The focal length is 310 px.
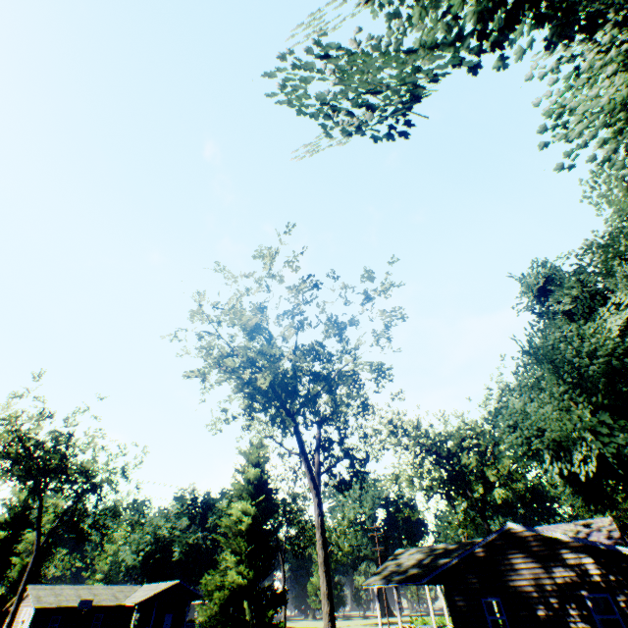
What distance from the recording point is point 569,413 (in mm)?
22453

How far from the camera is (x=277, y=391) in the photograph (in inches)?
846

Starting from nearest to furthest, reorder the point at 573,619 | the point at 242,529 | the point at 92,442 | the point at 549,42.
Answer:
the point at 549,42 → the point at 573,619 → the point at 242,529 → the point at 92,442

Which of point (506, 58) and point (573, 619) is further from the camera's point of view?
point (573, 619)

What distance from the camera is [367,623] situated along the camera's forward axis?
66625 mm

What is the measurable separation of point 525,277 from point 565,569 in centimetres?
1994

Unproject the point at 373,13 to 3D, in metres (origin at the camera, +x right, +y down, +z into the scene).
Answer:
(1.22, -6.17, 6.44)

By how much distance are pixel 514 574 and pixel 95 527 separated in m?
39.7

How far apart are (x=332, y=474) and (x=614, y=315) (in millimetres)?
19763

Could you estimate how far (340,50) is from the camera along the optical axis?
836cm

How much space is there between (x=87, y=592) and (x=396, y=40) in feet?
219

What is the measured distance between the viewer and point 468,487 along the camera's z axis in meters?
38.9

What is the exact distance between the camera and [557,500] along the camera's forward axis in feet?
248

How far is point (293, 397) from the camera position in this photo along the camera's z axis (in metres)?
19.5

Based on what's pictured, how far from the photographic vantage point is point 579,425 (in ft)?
69.4

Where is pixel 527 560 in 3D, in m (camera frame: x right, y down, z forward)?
(11.67, 13.50, 17.17)

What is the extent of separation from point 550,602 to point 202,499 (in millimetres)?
69572

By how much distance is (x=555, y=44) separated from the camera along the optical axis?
7.09m

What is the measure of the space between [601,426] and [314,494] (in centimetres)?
2058

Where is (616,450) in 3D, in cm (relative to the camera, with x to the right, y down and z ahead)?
(2017, 912, 2092)

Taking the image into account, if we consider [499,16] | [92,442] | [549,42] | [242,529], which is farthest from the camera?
[92,442]

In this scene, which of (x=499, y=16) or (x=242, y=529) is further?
(x=242, y=529)
